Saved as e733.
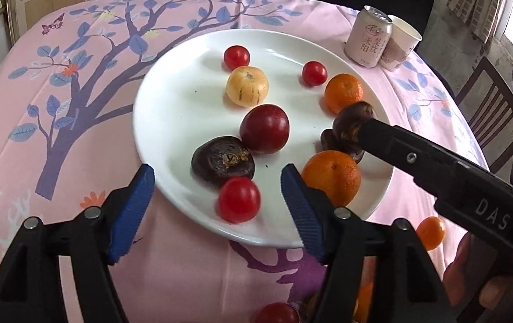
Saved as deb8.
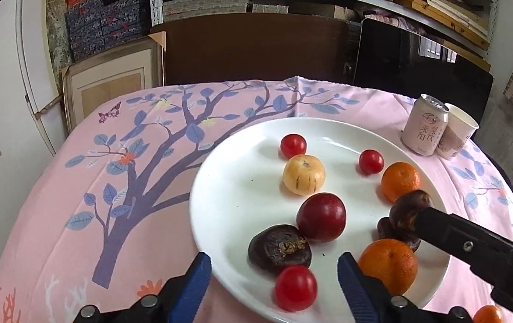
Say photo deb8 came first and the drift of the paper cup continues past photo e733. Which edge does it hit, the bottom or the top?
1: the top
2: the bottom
1
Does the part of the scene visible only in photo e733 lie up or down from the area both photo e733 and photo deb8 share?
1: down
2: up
1
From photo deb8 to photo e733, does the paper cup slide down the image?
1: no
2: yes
1
